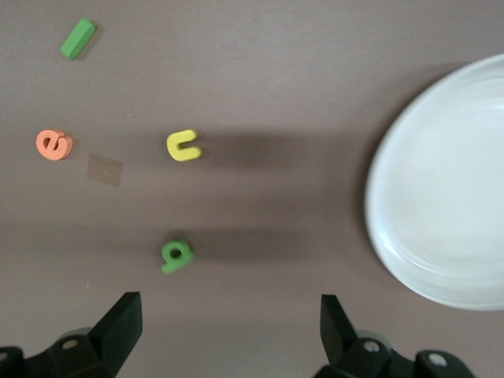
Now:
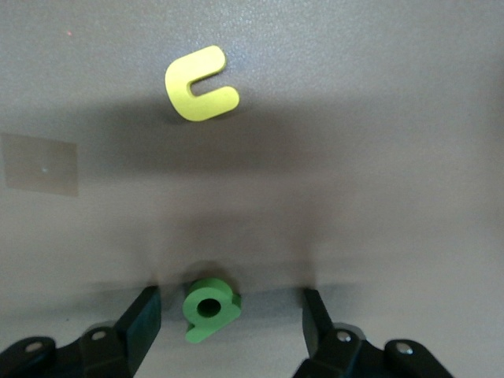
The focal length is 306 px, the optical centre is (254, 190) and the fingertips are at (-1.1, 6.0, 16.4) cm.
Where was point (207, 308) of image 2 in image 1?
[174, 253]
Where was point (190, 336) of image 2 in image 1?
[164, 269]
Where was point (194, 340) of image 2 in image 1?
[166, 272]
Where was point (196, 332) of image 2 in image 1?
[167, 267]
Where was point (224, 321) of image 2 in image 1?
[182, 263]
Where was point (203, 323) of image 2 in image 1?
[171, 262]
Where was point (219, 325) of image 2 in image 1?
[180, 265]
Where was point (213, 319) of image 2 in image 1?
[177, 260]
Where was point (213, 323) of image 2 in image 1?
[176, 263]
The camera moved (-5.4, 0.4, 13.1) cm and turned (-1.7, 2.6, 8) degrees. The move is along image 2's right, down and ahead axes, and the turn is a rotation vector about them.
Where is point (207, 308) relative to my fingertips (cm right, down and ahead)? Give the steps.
Same point in image 1: (174, 253)
Lens distortion: small
With the camera's turn undone = (174, 253) rotated by (1.7, -2.6, -8) degrees = (169, 256)
Disparity in y = 256 - 308 = -52 px
Pixels from centre = 256 - 190 = 66 px
Depth = (focal length * move down - pixels from centre * move ahead) / disparity = (306 * 0.4 - 66 * 13.1) / (-52) = (122.4 - 864.6) / (-52) = -742.2 / (-52) = 14.3 cm
Right of the camera = (x - centre x) * depth / focal length = (207 - 254) * 14.3 / 306 = -2.2 cm
Down from the camera = (y - centre y) * depth / focal length = (308 - 190) * 14.3 / 306 = 5.5 cm
Offset = (right, down, depth) - fingertips = (-2.2, 5.5, 14.3) - (-1.1, 6.0, 16.4) = (-1.1, -0.5, -2.1) cm
Would the fingertips close on that exact spot? yes
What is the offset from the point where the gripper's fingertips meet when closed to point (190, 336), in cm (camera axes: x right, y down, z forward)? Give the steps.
Same point in image 1: (164, 269)
Lens distortion: small
With the camera's turn undone = (164, 269) rotated by (1.7, -2.6, -8) degrees = (161, 273)
Disparity in y = 273 - 336 = -63 px
Pixels from centre = 273 - 190 = 83 px
Depth = (focal length * move down - pixels from centre * move ahead) / disparity = (306 * 0.4 - 83 * 13.1) / (-63) = (122.4 - 1087.3) / (-63) = -964.9 / (-63) = 15.3 cm
Right of the camera = (x - centre x) * depth / focal length = (190 - 254) * 15.3 / 306 = -3.2 cm
Down from the camera = (y - centre y) * depth / focal length = (336 - 190) * 15.3 / 306 = 7.3 cm
Offset = (right, down, depth) - fingertips = (-3.2, 7.3, 15.3) - (-1.1, 6.0, 16.4) = (-2.1, 1.3, -1.1) cm
Would the fingertips close on that exact spot? maybe
